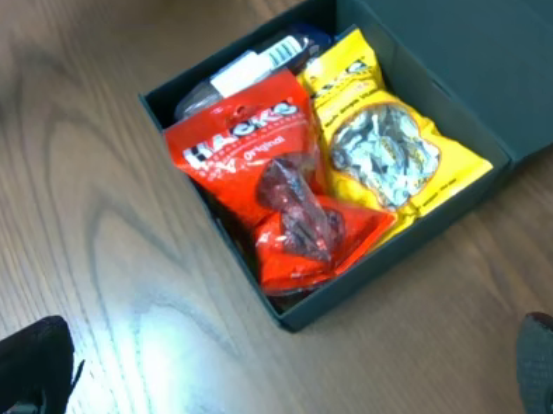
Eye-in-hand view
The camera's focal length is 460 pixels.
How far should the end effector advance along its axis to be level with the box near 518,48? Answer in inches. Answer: I'd say 12.4 inches.
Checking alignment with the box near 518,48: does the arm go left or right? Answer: From what I can see, right.
